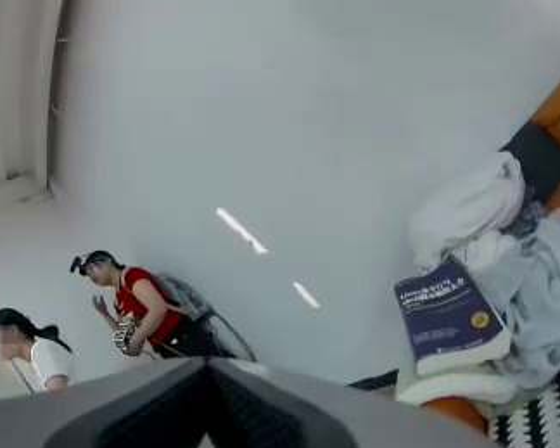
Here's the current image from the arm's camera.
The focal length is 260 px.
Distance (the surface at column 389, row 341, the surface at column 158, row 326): 103.9 cm
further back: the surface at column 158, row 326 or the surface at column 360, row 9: the surface at column 158, row 326
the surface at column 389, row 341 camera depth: 99.9 cm
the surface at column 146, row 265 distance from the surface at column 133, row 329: 51.9 cm
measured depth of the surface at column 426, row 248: 59.7 cm
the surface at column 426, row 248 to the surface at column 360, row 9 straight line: 62.1 cm
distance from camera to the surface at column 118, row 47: 92.6 cm
